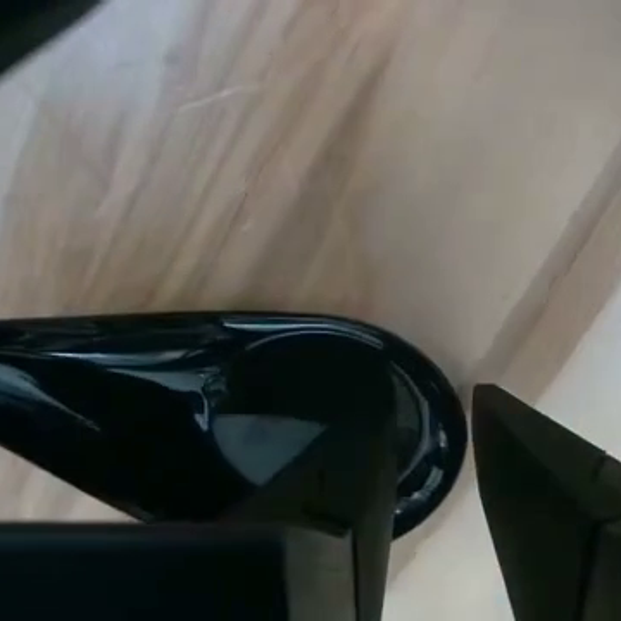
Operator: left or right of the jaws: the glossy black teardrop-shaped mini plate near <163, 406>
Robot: Left.
